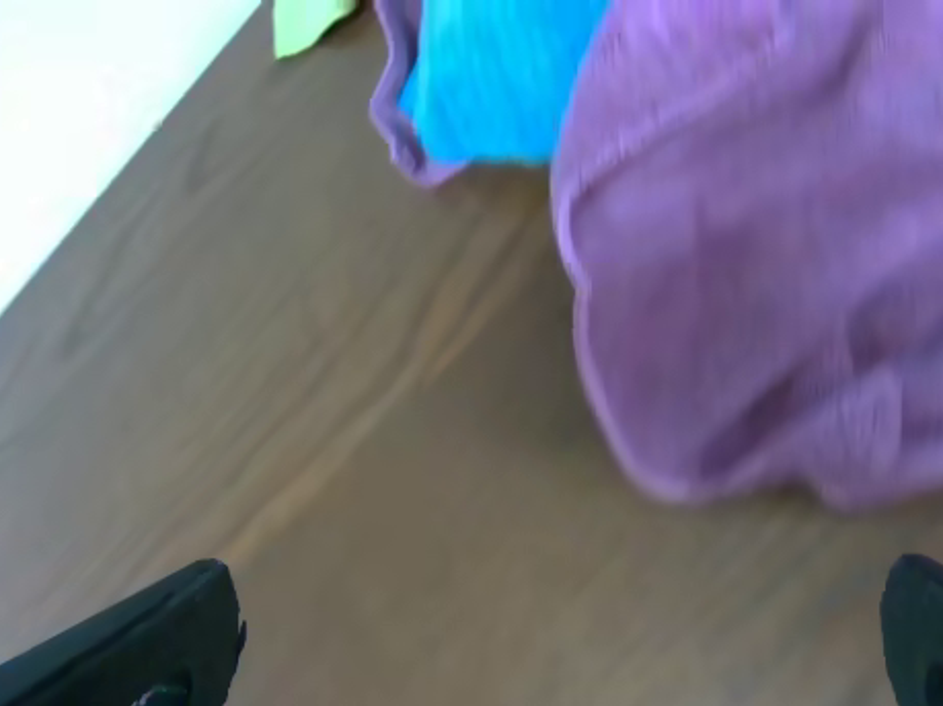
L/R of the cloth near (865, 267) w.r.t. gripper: right
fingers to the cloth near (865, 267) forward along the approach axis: 11.4 cm
